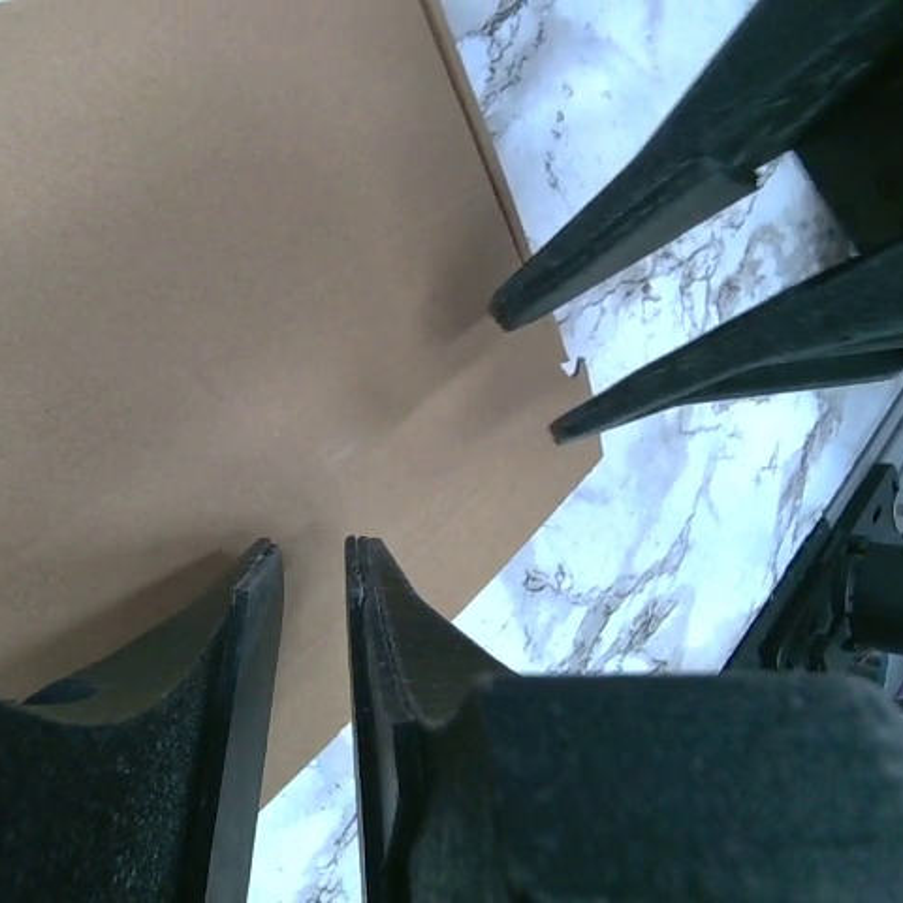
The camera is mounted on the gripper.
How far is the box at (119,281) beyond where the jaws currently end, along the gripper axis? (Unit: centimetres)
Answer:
3.6 cm
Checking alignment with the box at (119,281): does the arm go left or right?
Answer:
Left
